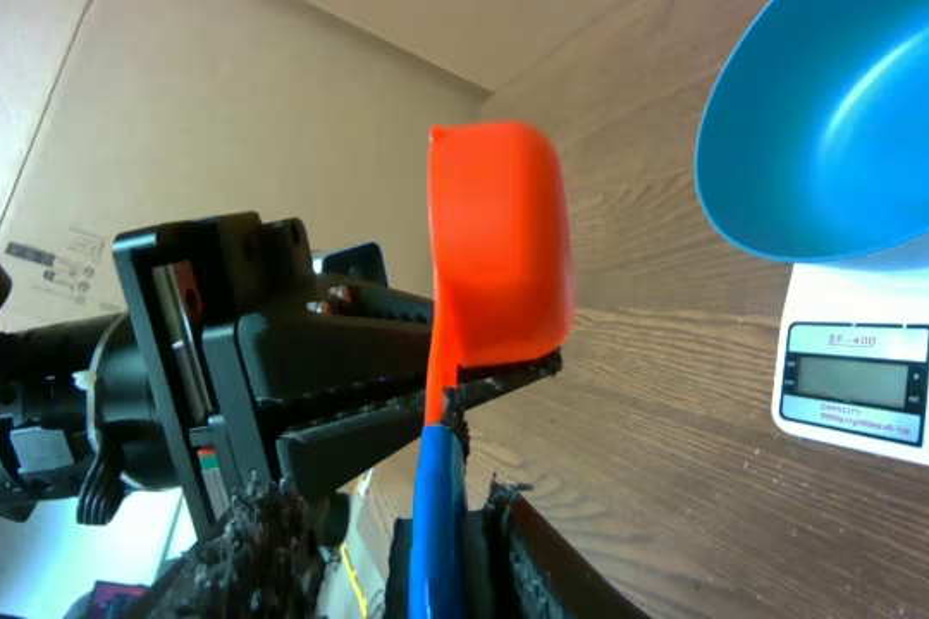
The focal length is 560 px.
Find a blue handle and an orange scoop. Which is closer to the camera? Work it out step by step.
Blue handle: pixel (436, 582), depth ~ 6.6 cm
Orange scoop: pixel (504, 294), depth ~ 11.9 cm
Compare the depths: 6.6 < 11.9
Closer: blue handle
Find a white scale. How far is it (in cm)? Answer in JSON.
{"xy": [864, 344], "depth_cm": 27.8}
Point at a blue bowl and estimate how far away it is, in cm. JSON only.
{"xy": [821, 165], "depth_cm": 30.2}
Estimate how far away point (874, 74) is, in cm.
28.8
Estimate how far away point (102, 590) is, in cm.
239.9
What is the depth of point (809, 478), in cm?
30.4
